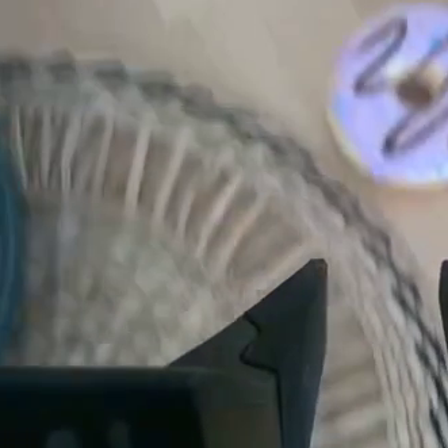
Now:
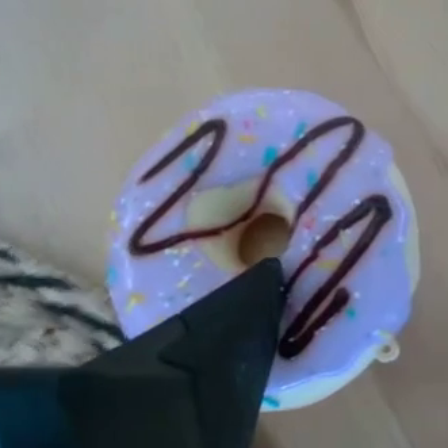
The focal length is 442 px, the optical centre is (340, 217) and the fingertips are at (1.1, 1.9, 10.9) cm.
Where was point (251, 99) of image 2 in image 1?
[418, 10]
